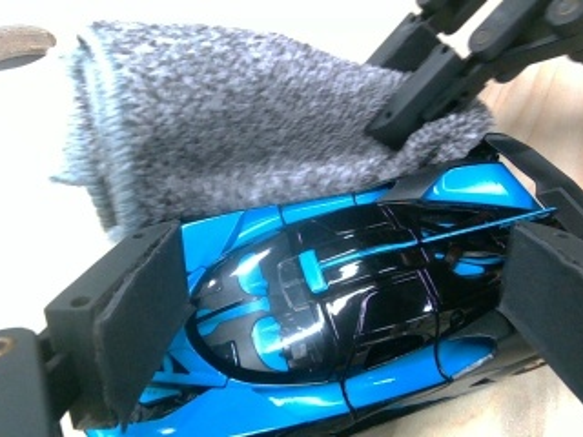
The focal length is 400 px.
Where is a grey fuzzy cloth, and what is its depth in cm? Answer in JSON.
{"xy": [225, 113], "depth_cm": 11.8}
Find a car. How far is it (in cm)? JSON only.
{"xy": [347, 330], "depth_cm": 9.5}
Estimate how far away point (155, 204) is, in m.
0.117
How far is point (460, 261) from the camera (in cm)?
10.5
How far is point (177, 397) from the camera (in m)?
0.084
